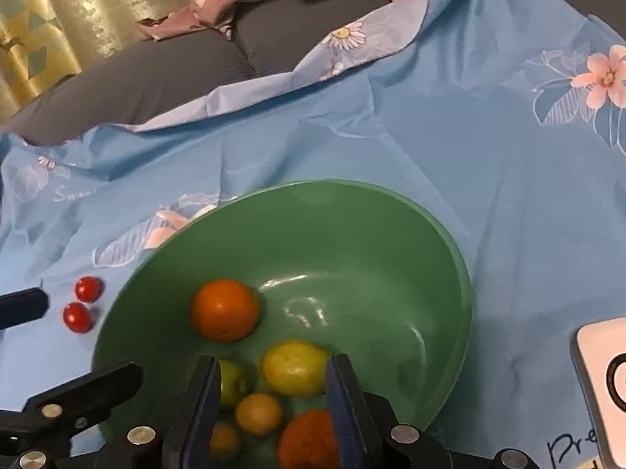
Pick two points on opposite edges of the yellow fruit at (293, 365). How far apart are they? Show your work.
Physical size ≈ 3.2 cm
Edge pixels: (289, 395), (298, 340)
Apparent size = √((298 − 289)² + (395 − 340)²) = 56 px
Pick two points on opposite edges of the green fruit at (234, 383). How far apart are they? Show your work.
Physical size ≈ 2.6 cm
Edge pixels: (234, 362), (235, 406)
Apparent size = √((235 − 234)² + (406 − 362)²) = 44 px
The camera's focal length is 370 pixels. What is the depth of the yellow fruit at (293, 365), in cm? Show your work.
Depth = focal length × physical size ÷ apparent size = 370 × 3.2 ÷ 56 = 21.1 cm
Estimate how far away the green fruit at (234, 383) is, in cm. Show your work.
Depth = focal length × physical size ÷ apparent size = 370 × 2.6 ÷ 44 = 21.9 cm
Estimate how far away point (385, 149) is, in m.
0.389
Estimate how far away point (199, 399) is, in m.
0.092
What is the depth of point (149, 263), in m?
0.243
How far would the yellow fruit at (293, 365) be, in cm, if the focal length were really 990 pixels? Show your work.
Depth = focal length × physical size ÷ apparent size = 990 × 3.2 ÷ 56 = 56.6 cm
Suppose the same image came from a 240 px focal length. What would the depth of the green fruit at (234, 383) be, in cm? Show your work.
Depth = focal length × physical size ÷ apparent size = 240 × 2.6 ÷ 44 = 14.2 cm
